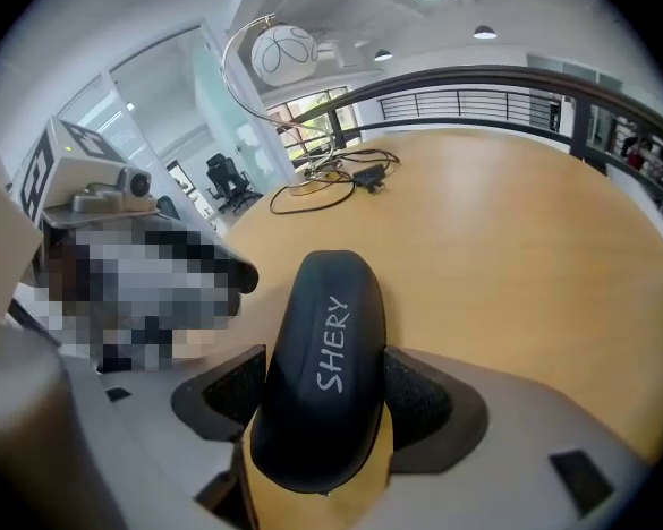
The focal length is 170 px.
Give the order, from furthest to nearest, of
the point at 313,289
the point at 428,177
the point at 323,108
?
the point at 323,108 > the point at 428,177 > the point at 313,289

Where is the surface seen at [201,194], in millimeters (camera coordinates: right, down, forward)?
(-3015, -1666, 3222)

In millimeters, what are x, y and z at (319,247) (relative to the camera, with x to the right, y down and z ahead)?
(-16, -23, 226)

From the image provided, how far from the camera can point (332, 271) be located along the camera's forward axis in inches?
3.98

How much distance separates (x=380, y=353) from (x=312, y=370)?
0.120ft

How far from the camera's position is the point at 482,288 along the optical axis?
12.0 cm

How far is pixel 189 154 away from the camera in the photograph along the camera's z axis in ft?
8.725

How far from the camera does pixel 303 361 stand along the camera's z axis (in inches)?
2.88

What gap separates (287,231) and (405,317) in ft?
0.743

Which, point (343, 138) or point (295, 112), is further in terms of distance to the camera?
point (295, 112)

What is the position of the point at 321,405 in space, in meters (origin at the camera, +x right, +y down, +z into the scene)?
(-0.004, 0.061, 0.062)

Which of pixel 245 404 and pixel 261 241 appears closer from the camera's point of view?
pixel 245 404

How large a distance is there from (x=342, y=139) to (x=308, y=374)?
4.760 feet

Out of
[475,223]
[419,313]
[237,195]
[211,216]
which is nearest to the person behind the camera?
[419,313]

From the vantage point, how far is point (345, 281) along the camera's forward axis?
98mm

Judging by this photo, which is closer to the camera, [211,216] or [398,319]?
[398,319]

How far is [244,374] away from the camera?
0.202 ft

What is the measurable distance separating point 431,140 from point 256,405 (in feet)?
2.025

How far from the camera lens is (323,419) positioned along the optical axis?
6.0cm

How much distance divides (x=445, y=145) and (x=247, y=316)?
55.5cm

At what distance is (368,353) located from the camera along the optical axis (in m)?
0.079

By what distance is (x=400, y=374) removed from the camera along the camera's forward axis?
0.215ft

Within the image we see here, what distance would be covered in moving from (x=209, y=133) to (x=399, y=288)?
14.876 feet
